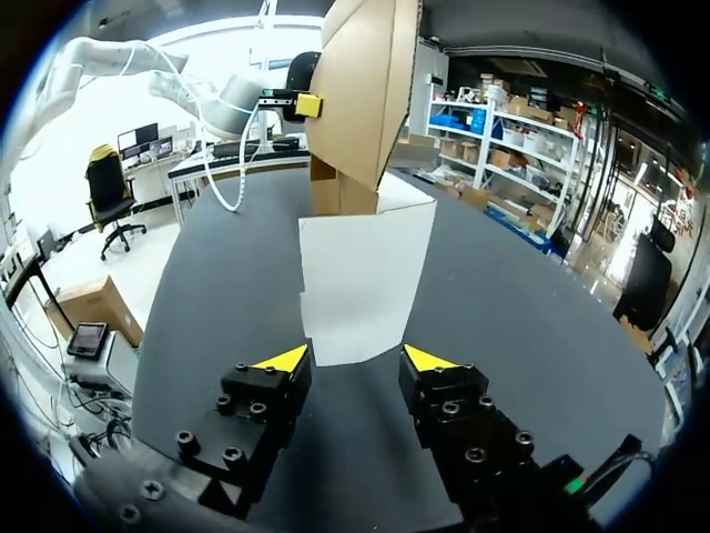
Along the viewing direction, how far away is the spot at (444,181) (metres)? 2.64
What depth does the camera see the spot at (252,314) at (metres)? 0.22
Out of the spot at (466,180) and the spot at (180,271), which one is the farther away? spot at (466,180)
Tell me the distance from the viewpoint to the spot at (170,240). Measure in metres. 1.69
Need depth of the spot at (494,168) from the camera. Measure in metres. 2.26
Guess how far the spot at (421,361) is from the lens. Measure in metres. 0.09
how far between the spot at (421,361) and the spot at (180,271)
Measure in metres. 0.32
